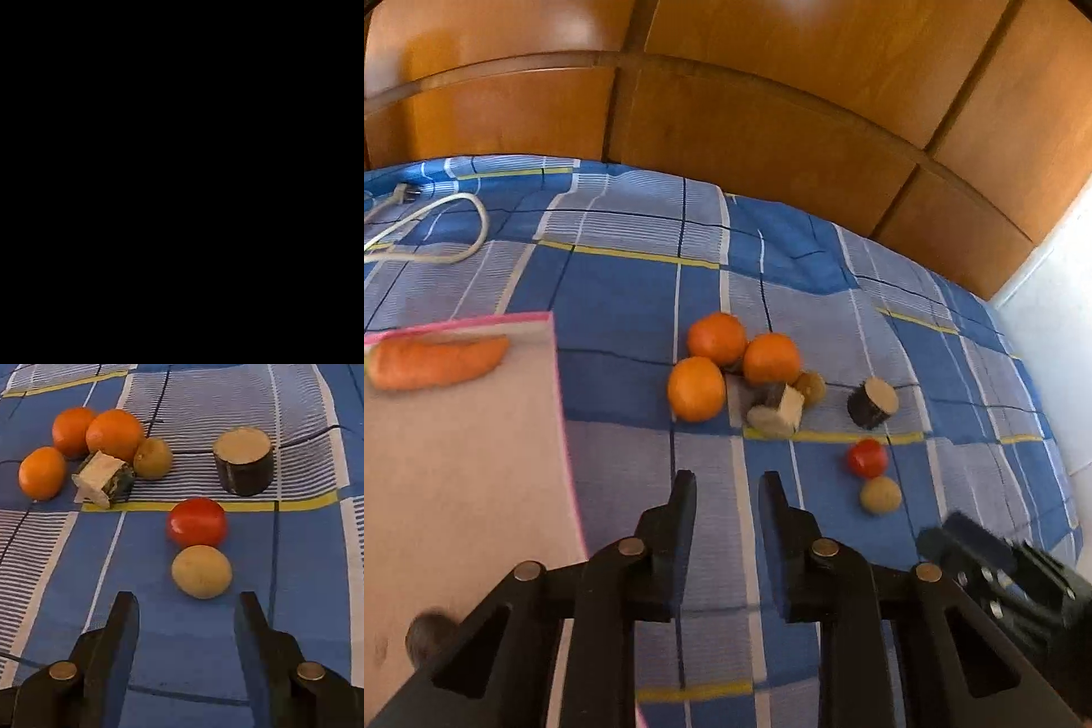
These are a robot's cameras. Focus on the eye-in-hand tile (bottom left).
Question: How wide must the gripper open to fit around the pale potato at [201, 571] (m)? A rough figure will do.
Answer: I'd say 0.03 m.

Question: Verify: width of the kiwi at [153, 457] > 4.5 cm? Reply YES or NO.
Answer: NO

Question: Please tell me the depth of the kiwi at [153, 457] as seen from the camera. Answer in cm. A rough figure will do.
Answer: 23 cm.

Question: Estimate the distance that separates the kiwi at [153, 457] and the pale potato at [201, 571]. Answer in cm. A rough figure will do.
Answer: roughly 9 cm

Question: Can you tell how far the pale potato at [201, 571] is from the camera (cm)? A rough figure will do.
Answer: I'd estimate 17 cm.

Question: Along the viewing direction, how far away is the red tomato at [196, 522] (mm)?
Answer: About 183 mm.

